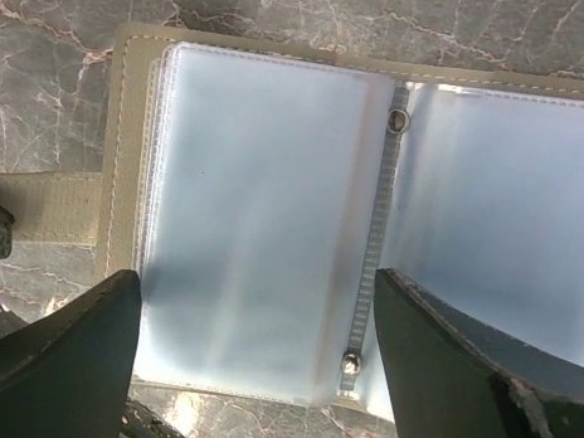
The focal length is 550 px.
[request] How far is pixel (222, 220) from me, looking through this camera? A rough figure will do. Spell it out.
[reply] fourteen centimetres
[request] Could you estimate how far pixel (257, 219) is from the camera? A rough figure will do. Spell it out.
[reply] fifteen centimetres
[request] Quick check: how far is pixel (218, 205) from pixel (76, 308)? A rough figure will do. Spell it out.
[reply] five centimetres
[request] Report the depth value at pixel (572, 9). A rough figure will do. Spell it out.
[reply] fourteen centimetres
[request] Can you see whether pixel (354, 404) or pixel (76, 308) is farther from the camera?
[reply] pixel (354, 404)
[request] Give me the range from the camera to pixel (251, 168). A rough figure will do. Spell it out.
[reply] fourteen centimetres
